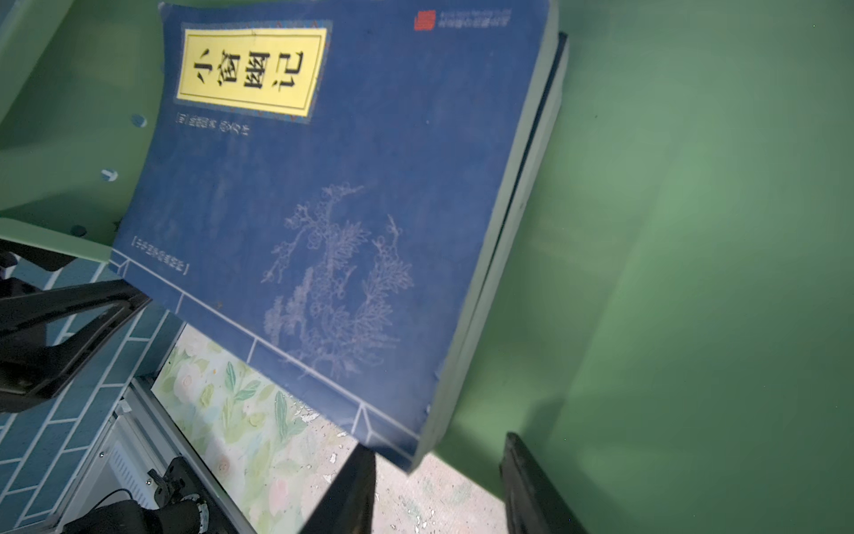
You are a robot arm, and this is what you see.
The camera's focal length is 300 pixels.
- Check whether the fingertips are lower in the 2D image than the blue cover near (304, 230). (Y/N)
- Y.
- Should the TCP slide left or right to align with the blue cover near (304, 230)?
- The blue cover near (304, 230)? left.
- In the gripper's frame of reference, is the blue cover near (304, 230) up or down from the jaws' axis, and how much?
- Go 53 mm up.
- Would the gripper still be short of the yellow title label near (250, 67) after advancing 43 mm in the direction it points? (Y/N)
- Y
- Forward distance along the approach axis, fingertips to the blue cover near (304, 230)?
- Roughly 44 mm.
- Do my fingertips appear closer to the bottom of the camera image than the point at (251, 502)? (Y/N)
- N.
